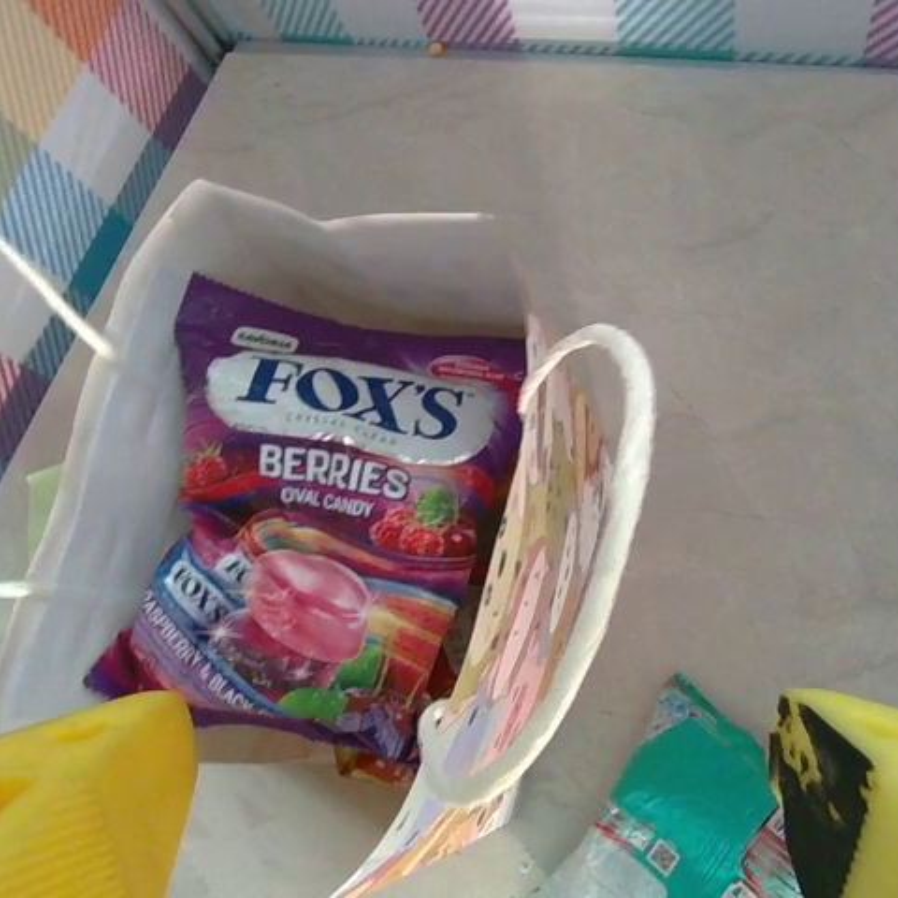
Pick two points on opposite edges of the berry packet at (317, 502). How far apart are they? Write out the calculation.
Physical size ≈ 14.2 cm
Opposite edges: (261, 725), (361, 328)
Size in pixels = √((361 − 261)² + (725 − 328)²) = 409 px
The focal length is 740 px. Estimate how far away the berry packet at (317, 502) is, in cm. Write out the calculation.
Distance = focal length × physical size / size in pixels = 740 × 14.2 / 409 = 25.7 cm
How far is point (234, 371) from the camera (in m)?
0.251
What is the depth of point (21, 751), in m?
0.074
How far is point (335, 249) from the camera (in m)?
0.257
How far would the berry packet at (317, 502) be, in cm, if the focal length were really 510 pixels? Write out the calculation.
Distance = focal length × physical size / size in pixels = 510 × 14.2 / 409 = 17.7 cm
